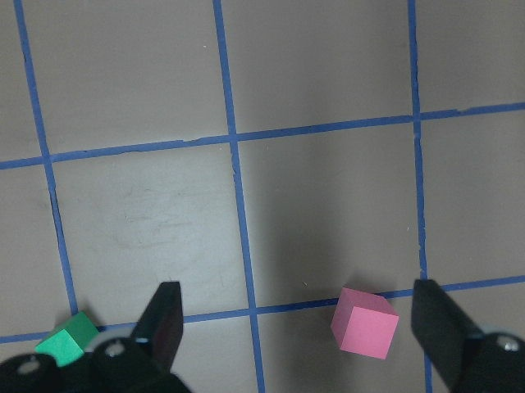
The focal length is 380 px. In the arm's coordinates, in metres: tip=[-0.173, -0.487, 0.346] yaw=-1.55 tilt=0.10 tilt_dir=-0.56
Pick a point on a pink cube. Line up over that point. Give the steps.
Pink cube: pixel (365, 319)
Spot straight below the gripper: (269, 192)
Error right in the picture ≈ 0.113 m
Error up in the picture ≈ -0.155 m
Picture right, in the arm's axes = (cos(yaw), sin(yaw)) = (cos(-1.55), sin(-1.55)) = (0.021, -1.000)
Picture up, in the arm's axes = (-sin(yaw), cos(yaw)) = (1.000, 0.021)
Move = error right × picture right + error up × picture up = 0.113 × (0.021, -1.000) + (-0.155) × (1.000, 0.021) = (-0.153, -0.116) m
New position = tip + move = (-0.173, -0.487) + (-0.153, -0.116) = (-0.326, -0.603) m
Length of the move = √((-0.153)² + (-0.116)²) = 0.192 m
Lined up before moving (within 0.02 m)? 0.192 ≥ 0.02, so no
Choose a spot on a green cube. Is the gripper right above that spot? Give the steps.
Green cube: pixel (66, 343)
Spot straight below the gripper: (269, 192)
Error right in the picture ≈ -0.256 m
Error up in the picture ≈ -0.178 m
Picture right, in the arm's axes = (cos(yaw), sin(yaw)) = (cos(-1.55), sin(-1.55)) = (0.021, -1.000)
Picture up, in the arm's axes = (-sin(yaw), cos(yaw)) = (1.000, 0.021)
Move = error right × picture right + error up × picture up = -0.256 × (0.021, -1.000) + (-0.178) × (1.000, 0.021) = (-0.183, 0.252) m
New position = tip + move = (-0.173, -0.487) + (-0.183, 0.252) = (-0.356, -0.235) m
Length of the move = √((-0.183)² + 0.252²) = 0.311 m
Lined up (within 0.02 m)? 0.311 ≥ 0.02, so no
